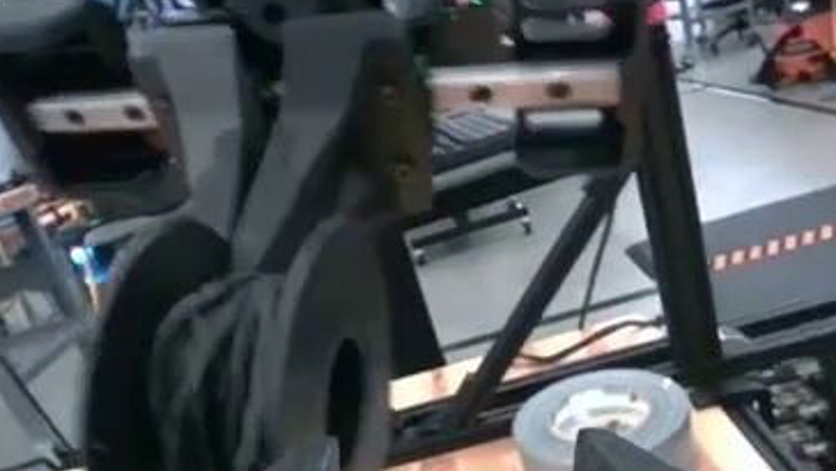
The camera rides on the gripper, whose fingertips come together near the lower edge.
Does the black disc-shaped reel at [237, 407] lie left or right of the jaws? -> left
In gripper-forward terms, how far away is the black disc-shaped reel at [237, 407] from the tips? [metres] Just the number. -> 0.020
